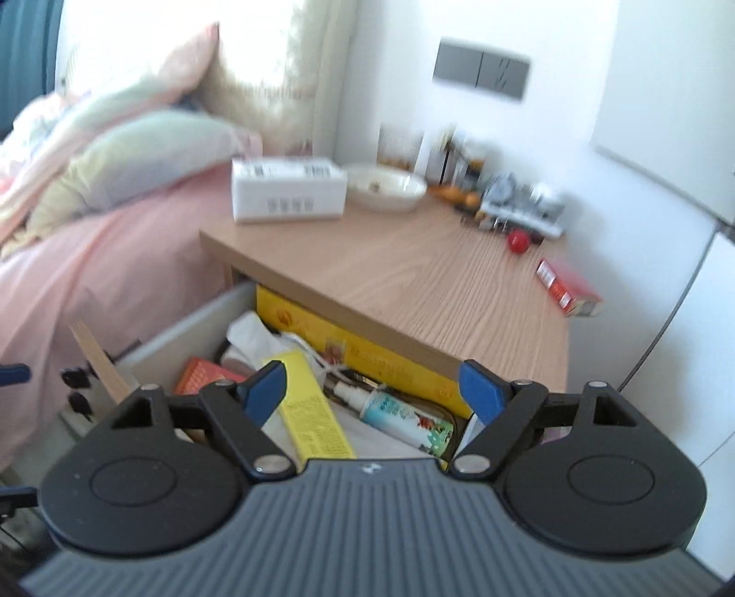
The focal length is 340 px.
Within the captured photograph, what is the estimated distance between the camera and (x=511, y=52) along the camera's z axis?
1.532 feet

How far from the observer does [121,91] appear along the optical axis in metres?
0.432

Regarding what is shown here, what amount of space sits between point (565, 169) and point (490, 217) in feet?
0.676

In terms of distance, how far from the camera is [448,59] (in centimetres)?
52.5

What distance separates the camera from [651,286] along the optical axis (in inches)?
20.43

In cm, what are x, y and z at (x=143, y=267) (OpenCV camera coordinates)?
(-29.6, -2.2, 36.8)

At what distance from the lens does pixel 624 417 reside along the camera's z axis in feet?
0.217

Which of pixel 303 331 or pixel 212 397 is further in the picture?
pixel 303 331

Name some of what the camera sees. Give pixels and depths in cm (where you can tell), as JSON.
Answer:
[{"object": "long yellow box", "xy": [313, 409], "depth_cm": 27.2}, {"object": "large yellow carton", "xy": [368, 354], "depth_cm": 34.4}, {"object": "orange-red box", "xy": [202, 374]}, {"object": "spray bottle", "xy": [395, 413], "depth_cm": 31.7}]

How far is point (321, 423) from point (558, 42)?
2.185 feet

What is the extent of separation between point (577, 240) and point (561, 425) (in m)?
0.607

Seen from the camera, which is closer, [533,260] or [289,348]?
[289,348]

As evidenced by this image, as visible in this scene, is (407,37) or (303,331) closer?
(303,331)

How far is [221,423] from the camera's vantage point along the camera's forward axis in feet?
0.224

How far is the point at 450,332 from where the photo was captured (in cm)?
27.1

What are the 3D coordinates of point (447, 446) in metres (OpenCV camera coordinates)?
(0.072, 0.158, 0.302)

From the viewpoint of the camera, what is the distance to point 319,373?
1.141 ft

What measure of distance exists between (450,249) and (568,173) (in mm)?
330
